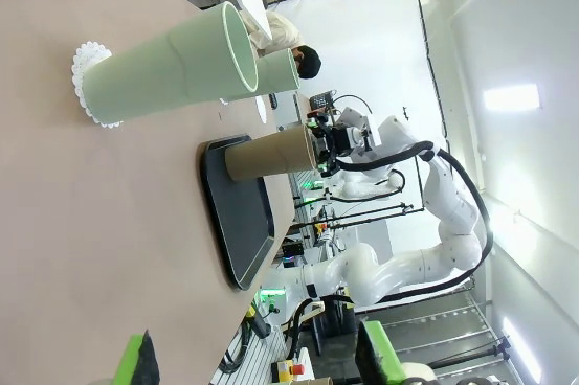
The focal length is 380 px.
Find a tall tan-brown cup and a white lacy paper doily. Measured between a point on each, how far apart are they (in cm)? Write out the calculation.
Tall tan-brown cup: at (281, 152), depth ≈ 64.7 cm
White lacy paper doily: at (90, 52), depth ≈ 35.0 cm
Gap in the image plane ≈ 22.4 cm
Depth gap = 64.7 − 35.0 = 29.7 cm
Total distance = √(gap in the image plane² + depth gap²) = √(22.4² + 29.7²) = 37.2 cm
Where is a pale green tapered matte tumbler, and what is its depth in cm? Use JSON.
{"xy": [201, 62], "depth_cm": 28.7}
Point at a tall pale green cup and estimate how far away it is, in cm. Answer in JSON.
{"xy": [279, 73], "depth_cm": 70.2}
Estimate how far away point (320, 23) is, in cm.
328.4
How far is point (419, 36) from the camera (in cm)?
322.0
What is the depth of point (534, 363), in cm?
298.2
